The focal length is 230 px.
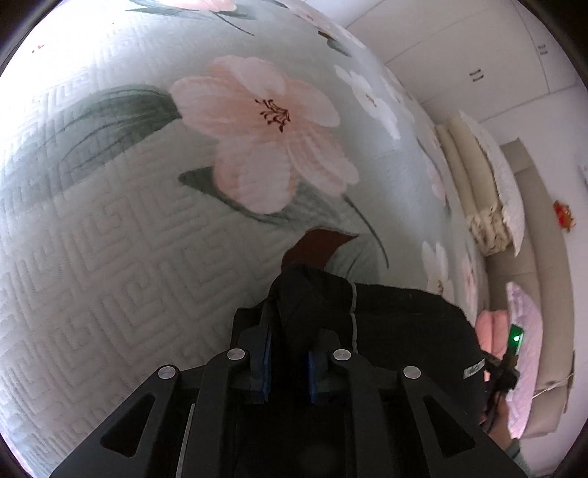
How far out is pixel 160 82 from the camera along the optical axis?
0.442 feet

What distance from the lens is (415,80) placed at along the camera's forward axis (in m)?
1.29

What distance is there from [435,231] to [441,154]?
64.0cm

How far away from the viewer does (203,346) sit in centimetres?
12.1

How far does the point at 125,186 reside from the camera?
0.367 ft

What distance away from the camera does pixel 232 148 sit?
165mm

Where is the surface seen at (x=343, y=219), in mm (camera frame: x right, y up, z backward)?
(53, 30, -222)

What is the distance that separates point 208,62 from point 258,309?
24.8 centimetres

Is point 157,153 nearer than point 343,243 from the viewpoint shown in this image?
Yes

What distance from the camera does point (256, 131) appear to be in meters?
0.18

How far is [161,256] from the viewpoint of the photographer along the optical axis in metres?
0.12

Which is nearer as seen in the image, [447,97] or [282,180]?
[282,180]

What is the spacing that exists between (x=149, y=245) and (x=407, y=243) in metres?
0.31

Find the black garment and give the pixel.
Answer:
[397,331]

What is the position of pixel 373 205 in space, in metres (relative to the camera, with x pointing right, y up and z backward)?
(0.105, 0.055, -0.266)

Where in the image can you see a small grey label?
(474,367)

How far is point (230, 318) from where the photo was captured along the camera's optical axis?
0.14 metres

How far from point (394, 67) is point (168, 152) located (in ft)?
6.67
